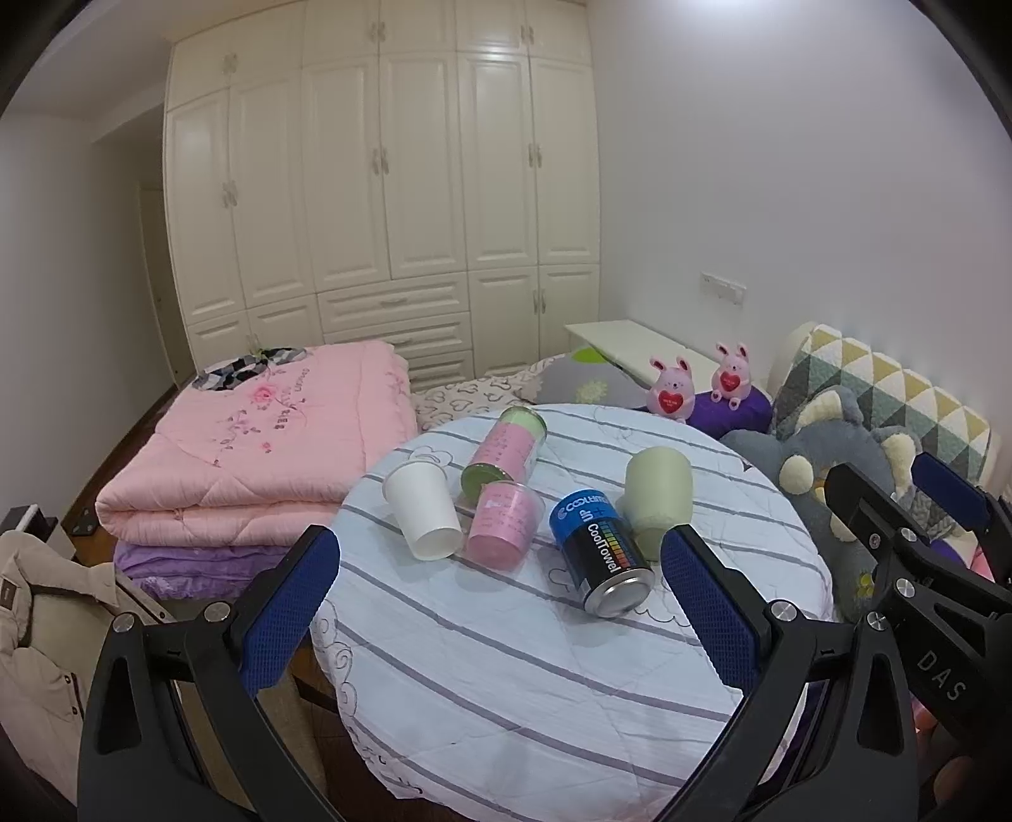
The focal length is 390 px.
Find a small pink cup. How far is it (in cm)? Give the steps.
Pixel: (507, 515)
Endpoints: (490, 568), (518, 483)
Size in the image = √((518 - 490)² + (568 - 483)²) = 89 px
Physical size ≈ 8.6 cm
Distance = focal length × physical size / size in the image = 390 × 8.6 / 89 = 37.7 cm
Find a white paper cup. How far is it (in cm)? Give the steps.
Pixel: (416, 492)
Endpoints: (403, 462), (449, 555)
Size in the image = √((449 - 403)² + (555 - 462)²) = 104 px
Physical size ≈ 10.3 cm
Distance = focal length × physical size / size in the image = 390 × 10.3 / 104 = 38.6 cm
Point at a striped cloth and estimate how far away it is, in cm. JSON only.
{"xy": [490, 700], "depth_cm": 23.2}
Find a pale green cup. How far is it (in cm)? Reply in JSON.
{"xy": [658, 475], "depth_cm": 36.3}
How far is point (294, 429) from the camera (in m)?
0.910
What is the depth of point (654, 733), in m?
0.193
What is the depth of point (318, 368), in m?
1.238
